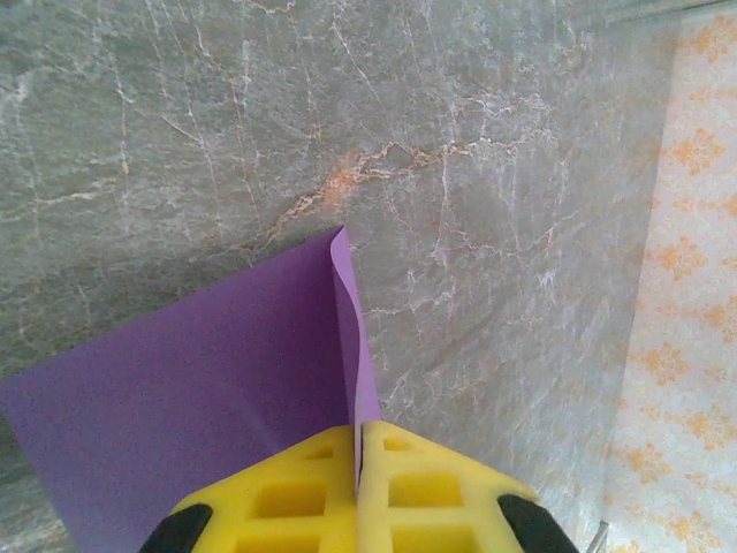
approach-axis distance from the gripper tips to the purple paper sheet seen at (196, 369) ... 1.7 centimeters
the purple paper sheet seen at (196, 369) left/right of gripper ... left
